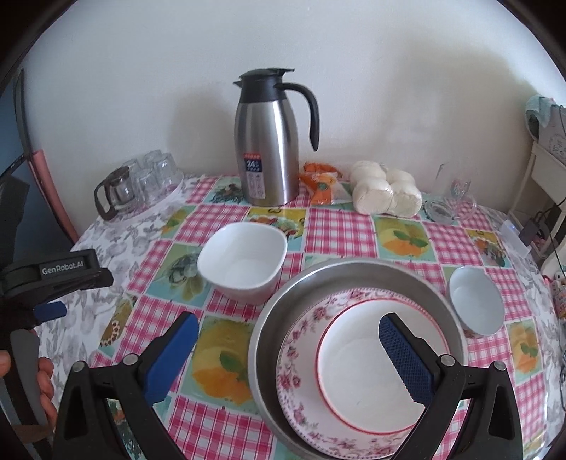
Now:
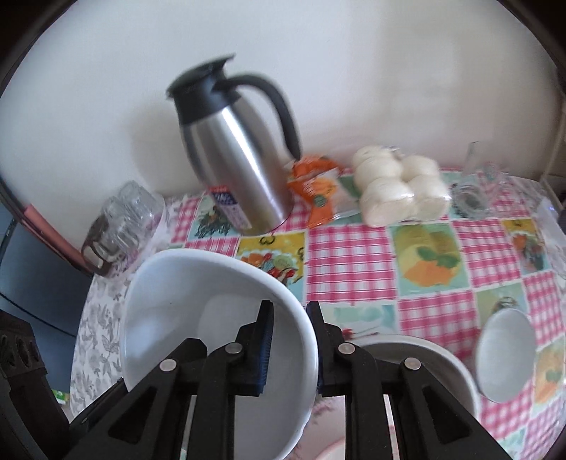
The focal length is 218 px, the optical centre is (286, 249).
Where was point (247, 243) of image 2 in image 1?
[256, 210]
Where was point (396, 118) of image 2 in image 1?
[387, 146]
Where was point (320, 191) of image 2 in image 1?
[323, 180]
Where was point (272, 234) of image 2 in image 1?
[279, 208]
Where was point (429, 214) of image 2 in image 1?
[404, 210]
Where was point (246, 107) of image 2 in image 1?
[288, 107]
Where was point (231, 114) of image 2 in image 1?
[278, 106]
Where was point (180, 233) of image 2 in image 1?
[196, 198]
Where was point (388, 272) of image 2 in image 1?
[370, 241]
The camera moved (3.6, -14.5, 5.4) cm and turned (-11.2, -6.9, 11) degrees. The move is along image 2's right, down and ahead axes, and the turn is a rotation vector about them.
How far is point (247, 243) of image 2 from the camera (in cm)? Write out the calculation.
In image 1: (256, 210)
Lens distortion: small
Corrected for the turn = (256, 210) rotated by (11.2, 6.9, -11) degrees = (270, 169)
Disparity in y = 169 - 243 = -74 px
Pixels from centre = 169 - 249 = -80 px
Depth = (focal length × move down - pixels from centre × move ahead) / disparity = (218 × (-14.5) - (-80) × 5.4) / (-74) = (-3161 - (-432)) / (-74) = -2729 / (-74) = 36.9 cm
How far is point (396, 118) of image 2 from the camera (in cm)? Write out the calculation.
In image 1: (387, 146)
Lens distortion: too large to triangulate
Estimated depth ≈ 31.9 cm
